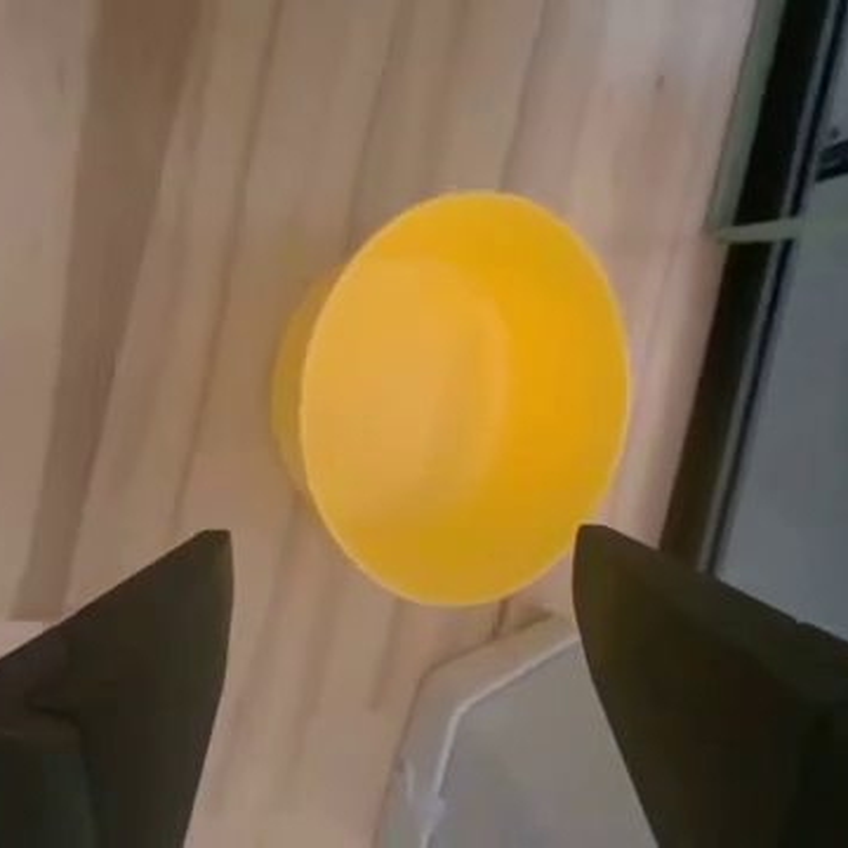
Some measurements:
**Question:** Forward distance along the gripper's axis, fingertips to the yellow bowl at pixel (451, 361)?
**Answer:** The fingertips would come level with the yellow bowl after a forward move of 0.160 metres.

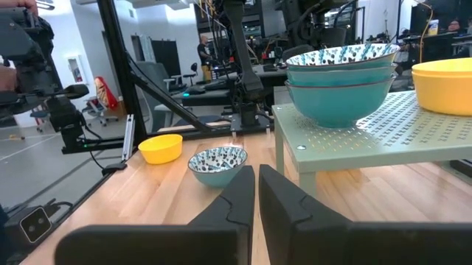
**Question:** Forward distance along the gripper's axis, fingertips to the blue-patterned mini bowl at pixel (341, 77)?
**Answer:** The fingertips would come level with the blue-patterned mini bowl at pixel (341, 77) after a forward move of 0.136 metres.

